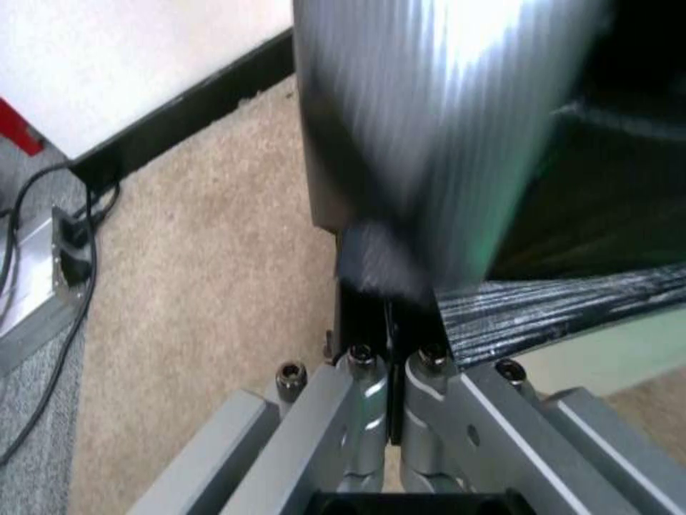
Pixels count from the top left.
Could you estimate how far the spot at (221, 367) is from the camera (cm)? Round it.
40
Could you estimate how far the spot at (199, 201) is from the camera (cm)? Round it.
50
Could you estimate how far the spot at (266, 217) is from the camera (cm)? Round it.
46
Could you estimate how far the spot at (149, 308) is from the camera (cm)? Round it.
46
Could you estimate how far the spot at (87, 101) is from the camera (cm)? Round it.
50
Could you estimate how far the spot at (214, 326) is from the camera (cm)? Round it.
42
